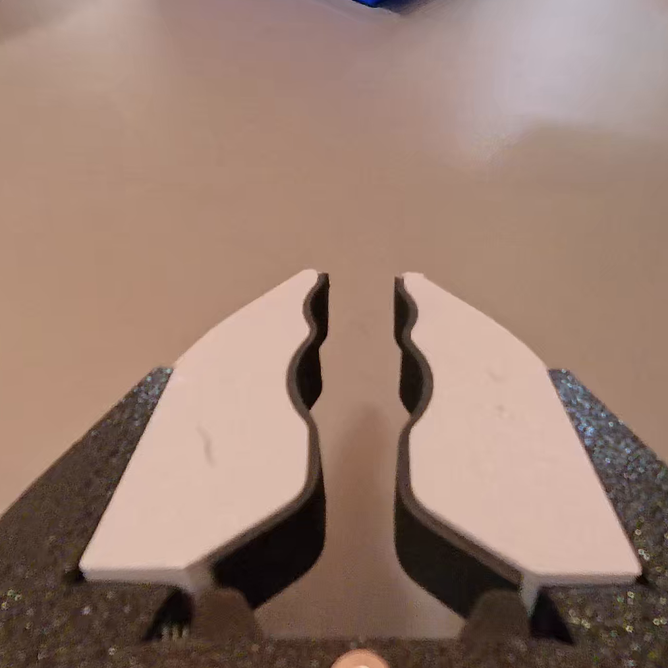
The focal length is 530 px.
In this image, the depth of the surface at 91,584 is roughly 64 mm.
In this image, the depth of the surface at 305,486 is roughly 73 mm.
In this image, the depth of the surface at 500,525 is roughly 67 mm.
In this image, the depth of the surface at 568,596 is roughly 60 mm.
